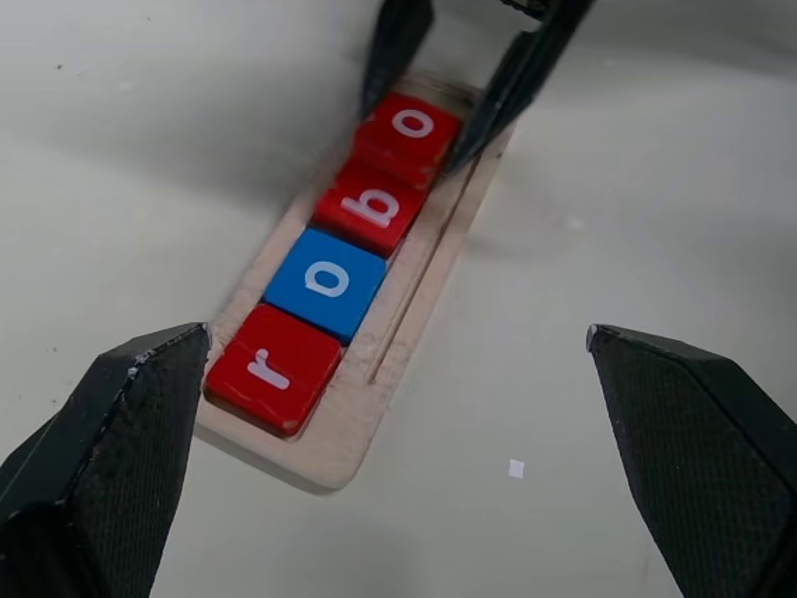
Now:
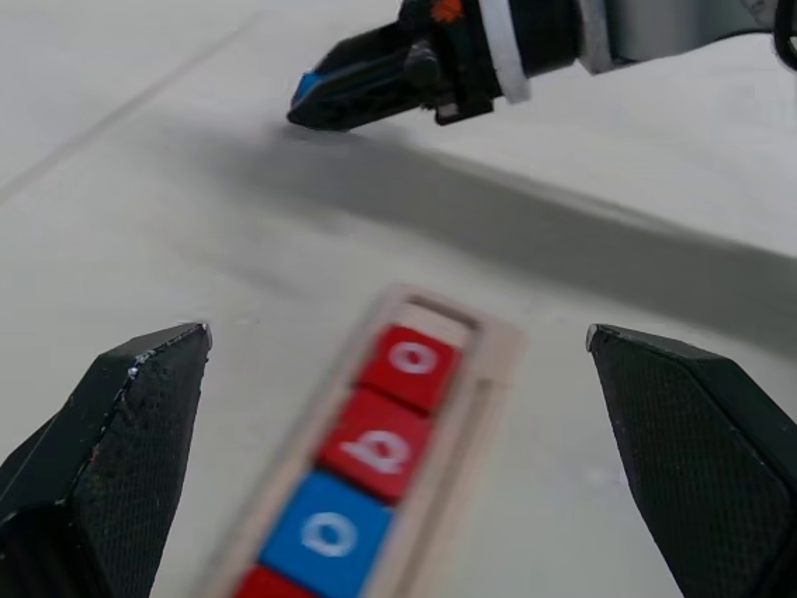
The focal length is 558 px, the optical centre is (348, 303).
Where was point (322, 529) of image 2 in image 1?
[321, 275]
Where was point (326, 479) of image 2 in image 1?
[322, 233]
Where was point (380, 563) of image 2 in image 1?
[377, 304]
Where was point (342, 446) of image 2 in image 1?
[338, 202]
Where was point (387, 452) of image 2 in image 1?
[382, 208]
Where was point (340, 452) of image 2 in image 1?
[337, 207]
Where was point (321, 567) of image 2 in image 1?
[320, 305]
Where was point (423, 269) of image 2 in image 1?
hidden
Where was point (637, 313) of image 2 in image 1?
[643, 85]
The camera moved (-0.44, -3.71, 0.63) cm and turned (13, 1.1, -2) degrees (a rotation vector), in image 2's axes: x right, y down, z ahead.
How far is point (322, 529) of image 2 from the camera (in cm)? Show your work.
In image 1: (321, 275)
Lens distortion: small
With the camera's turn undone = (321, 275) rotated by (-13, -1.1, 2) degrees = (309, 402)
Shift in y = 402 - 529 = -127 px
Pixels from centre = 402 - 303 = 99 px
Depth = (focal length · move down - pixels from centre · move ahead) / shift = (558 · (-3.71) - 99 · 0.63) / (-127) = (-2070.18 - 62.37) / (-127) = -2132.55 / (-127) = 16.8 cm
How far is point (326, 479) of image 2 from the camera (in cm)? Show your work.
In image 1: (322, 233)
Lens distortion: small
With the camera's turn undone = (322, 233) rotated by (-13, -1.1, 2) degrees = (312, 359)
Shift in y = 359 - 479 = -120 px
Pixels from centre = 359 - 303 = 56 px
Depth = (focal length · move down - pixels from centre · move ahead) / shift = (558 · (-3.71) - 56 · 0.63) / (-120) = (-2070.18 - 35.28) / (-120) = -2105.46 / (-120) = 17.5 cm
